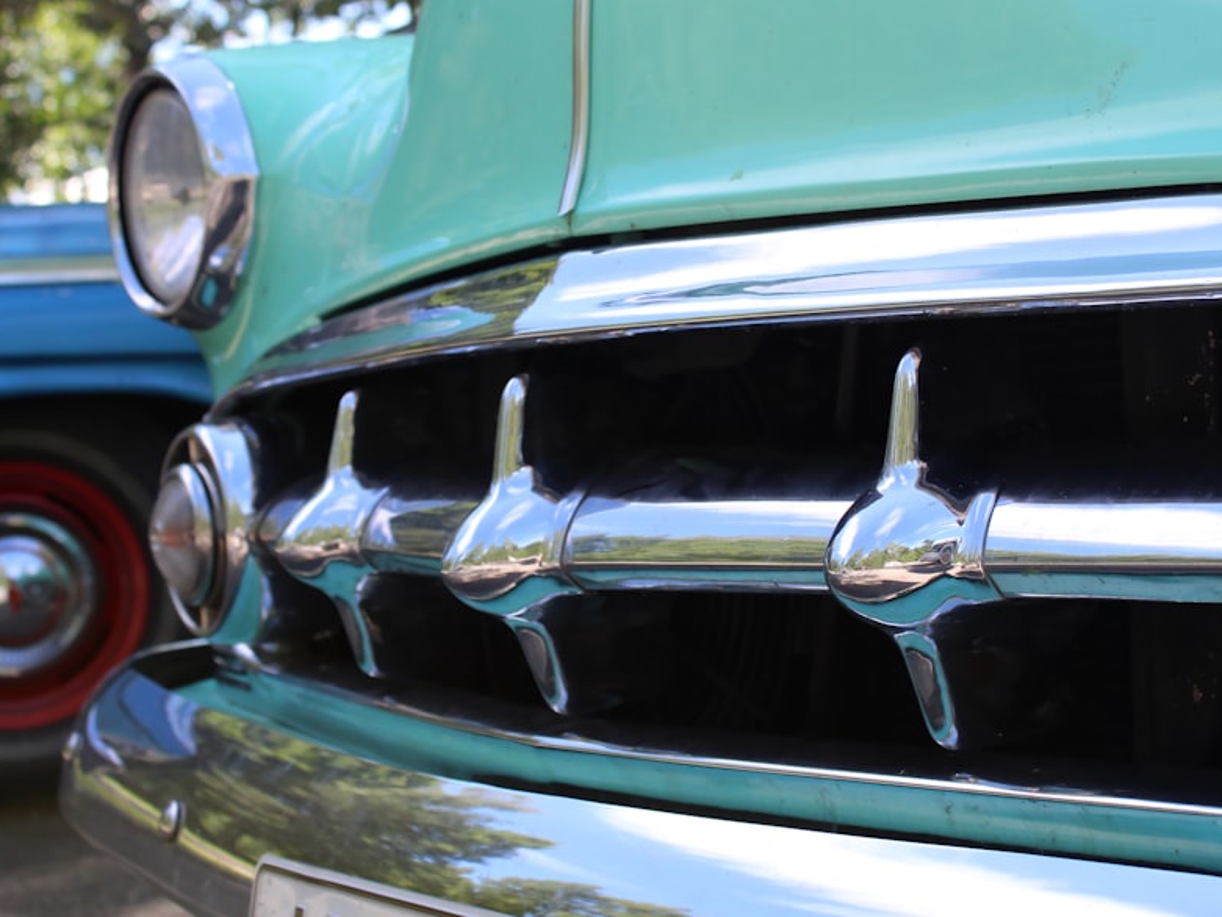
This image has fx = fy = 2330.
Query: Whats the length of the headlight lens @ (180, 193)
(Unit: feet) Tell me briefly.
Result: Roughly 0.7ft.
